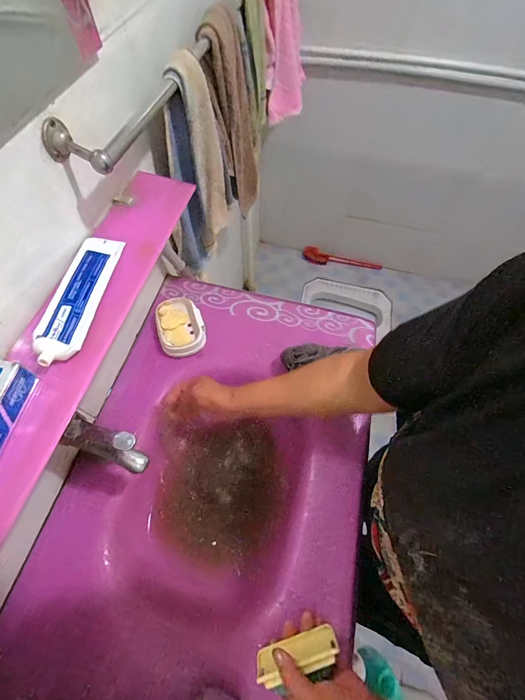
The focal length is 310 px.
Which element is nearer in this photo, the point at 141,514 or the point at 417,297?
the point at 141,514

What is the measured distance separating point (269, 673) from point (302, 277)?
1630mm

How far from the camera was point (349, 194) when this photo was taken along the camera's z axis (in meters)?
1.408

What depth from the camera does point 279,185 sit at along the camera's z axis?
1.508m

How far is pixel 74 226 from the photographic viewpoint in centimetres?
39.9

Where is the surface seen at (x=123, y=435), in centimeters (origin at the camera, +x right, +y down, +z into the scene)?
(-17.2, 10.6, 38.1)

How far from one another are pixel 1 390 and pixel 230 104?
26.69 inches

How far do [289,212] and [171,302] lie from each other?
1.249 meters

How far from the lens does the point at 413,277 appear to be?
1.672 meters

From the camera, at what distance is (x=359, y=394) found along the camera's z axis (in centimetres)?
43.1

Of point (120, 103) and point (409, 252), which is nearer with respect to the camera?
point (120, 103)

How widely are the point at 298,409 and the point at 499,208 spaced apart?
1494 mm

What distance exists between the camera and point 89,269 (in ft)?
1.335

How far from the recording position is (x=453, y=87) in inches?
40.24

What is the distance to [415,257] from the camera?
5.305 ft

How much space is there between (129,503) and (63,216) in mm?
461

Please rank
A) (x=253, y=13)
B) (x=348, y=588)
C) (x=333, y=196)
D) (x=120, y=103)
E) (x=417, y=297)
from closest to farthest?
(x=348, y=588), (x=120, y=103), (x=253, y=13), (x=333, y=196), (x=417, y=297)

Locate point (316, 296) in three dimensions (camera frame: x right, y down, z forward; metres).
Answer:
(0.295, -0.294, 1.680)

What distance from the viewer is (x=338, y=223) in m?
1.610

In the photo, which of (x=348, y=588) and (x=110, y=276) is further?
(x=348, y=588)

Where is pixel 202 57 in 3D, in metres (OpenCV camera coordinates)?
(-0.108, -0.533, 0.563)

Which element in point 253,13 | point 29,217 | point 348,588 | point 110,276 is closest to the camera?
point 29,217

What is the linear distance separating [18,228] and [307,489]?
565mm
